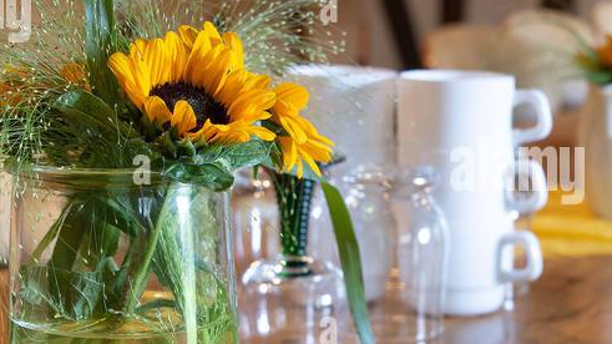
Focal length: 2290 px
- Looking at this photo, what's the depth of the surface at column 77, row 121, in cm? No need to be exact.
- Roughly 105 cm from the viewpoint.
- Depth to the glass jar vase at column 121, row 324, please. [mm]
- Depth: 1054 mm.
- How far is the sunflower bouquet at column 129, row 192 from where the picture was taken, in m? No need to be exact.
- About 1.04 m from the camera.
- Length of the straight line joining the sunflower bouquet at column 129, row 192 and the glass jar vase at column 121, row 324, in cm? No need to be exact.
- Around 6 cm, point to point.
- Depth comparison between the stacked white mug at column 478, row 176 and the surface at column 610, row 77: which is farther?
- Looks like the surface at column 610, row 77.
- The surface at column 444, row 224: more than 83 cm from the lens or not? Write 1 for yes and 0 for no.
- 1
